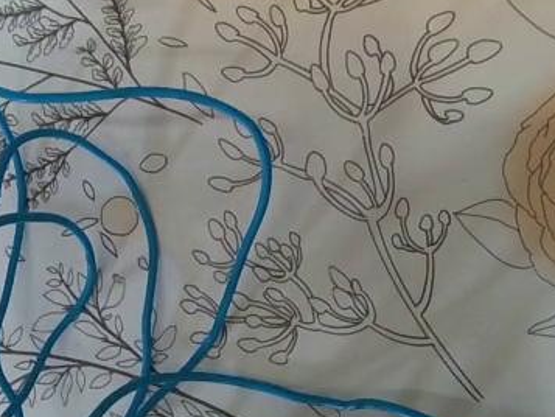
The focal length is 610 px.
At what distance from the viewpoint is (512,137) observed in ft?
0.38

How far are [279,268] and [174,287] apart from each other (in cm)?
2.3

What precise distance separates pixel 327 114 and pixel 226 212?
0.093ft

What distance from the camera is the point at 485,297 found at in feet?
0.38

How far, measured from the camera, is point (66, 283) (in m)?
0.13

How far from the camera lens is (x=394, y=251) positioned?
4.70 inches

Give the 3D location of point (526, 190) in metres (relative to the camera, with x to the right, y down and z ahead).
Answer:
(0.045, -0.003, 0.116)

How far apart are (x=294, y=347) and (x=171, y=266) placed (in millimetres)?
31

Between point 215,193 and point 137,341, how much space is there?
0.118 ft

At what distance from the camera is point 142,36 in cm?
13.2

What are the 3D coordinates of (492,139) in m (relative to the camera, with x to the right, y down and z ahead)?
(0.040, -0.013, 0.118)

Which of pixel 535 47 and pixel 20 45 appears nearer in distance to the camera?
pixel 535 47

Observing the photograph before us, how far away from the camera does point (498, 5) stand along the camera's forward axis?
11.9cm

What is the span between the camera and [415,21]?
4.80 inches

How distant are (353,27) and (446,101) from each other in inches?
0.93

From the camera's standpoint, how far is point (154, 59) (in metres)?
0.13

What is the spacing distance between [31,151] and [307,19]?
0.07m

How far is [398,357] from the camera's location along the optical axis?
118 mm

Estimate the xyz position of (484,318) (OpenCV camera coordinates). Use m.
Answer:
(0.038, 0.020, 0.116)

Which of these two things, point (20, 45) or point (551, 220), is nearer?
point (551, 220)
